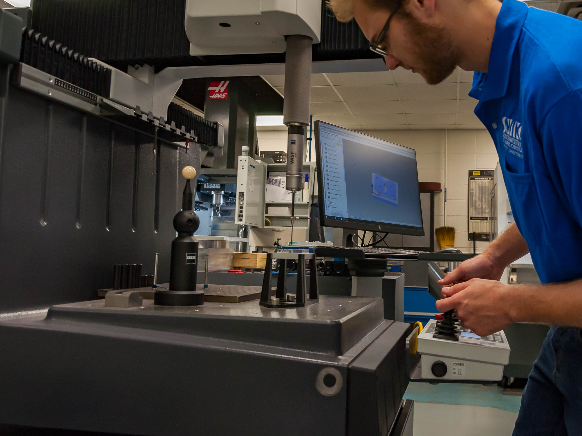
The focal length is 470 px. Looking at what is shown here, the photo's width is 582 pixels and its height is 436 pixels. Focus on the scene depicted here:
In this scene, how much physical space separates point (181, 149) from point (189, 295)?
0.50 m

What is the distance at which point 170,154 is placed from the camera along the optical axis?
1.03 m

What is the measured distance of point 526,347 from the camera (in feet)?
7.88

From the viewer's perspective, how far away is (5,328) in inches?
22.9

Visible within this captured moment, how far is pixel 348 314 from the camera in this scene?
619mm

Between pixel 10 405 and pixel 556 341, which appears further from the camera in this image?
pixel 556 341

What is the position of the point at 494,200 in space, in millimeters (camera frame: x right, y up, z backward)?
(1928, 169, -4485)

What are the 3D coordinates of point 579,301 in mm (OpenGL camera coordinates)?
(345, -100, -570)

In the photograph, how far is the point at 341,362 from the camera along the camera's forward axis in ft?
1.66

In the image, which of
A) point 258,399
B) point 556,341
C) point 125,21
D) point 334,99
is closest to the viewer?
point 258,399

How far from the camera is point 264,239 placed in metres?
4.30

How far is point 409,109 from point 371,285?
5.50m

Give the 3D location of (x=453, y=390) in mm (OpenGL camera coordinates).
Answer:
(991, -1052, -2884)

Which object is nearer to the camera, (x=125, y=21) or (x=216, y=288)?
(x=216, y=288)

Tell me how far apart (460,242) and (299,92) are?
6582mm

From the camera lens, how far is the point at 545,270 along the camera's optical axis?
72cm

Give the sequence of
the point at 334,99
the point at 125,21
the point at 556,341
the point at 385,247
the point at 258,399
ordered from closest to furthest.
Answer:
the point at 258,399 < the point at 556,341 < the point at 125,21 < the point at 385,247 < the point at 334,99

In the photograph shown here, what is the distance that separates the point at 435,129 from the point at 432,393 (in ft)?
17.5

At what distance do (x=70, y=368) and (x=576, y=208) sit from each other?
0.63m

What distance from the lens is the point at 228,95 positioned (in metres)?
5.08

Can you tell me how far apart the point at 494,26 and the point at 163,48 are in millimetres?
671

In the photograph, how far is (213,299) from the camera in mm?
716
